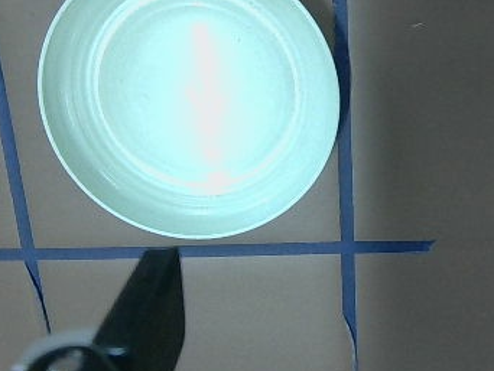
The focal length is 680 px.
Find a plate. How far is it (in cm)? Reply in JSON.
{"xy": [189, 88], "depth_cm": 46.1}
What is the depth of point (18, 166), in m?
0.49
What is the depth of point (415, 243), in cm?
49.5
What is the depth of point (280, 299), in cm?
51.1
